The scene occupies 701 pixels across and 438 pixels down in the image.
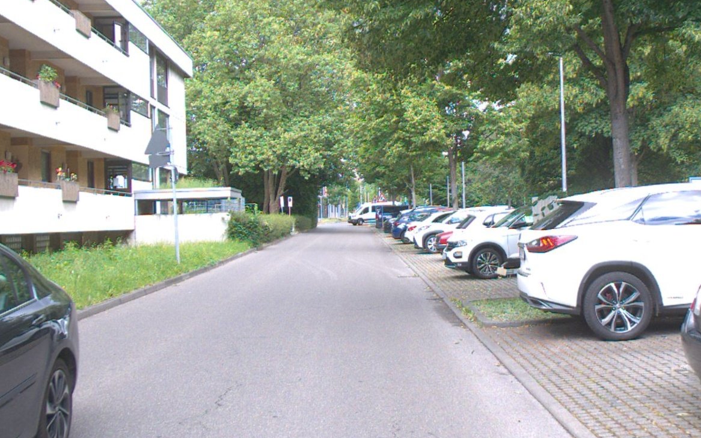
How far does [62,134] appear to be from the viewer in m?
30.5

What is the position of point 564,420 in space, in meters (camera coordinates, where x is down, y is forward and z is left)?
(1.46, 7.35, -1.63)

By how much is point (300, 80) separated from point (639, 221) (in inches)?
2546

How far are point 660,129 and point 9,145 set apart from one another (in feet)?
79.9

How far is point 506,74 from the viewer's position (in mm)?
16865

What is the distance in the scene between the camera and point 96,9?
38.1 metres

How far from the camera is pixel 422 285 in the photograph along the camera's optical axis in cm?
2106

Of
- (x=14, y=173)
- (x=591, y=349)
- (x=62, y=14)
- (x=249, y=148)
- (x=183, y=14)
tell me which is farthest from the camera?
(x=183, y=14)

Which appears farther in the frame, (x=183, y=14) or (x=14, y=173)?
(x=183, y=14)

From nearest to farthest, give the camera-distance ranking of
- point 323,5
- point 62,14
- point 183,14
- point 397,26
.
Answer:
point 397,26, point 323,5, point 62,14, point 183,14

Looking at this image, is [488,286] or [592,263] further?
[488,286]

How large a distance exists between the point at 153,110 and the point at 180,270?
25609mm

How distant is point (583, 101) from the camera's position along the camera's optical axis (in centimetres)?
3940

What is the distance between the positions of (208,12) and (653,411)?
249 feet

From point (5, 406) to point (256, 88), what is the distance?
222 ft

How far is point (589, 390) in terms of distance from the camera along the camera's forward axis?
8.27 metres

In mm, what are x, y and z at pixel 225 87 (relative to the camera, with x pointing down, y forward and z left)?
(-9319, 72162, 9243)

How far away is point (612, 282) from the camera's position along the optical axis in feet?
35.9

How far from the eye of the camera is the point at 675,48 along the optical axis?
58.9 feet

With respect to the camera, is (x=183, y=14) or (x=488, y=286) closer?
(x=488, y=286)

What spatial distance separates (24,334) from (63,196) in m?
26.0

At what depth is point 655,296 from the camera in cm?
1092

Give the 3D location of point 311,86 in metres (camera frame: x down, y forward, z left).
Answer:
(-9.44, 72.41, 2.91)
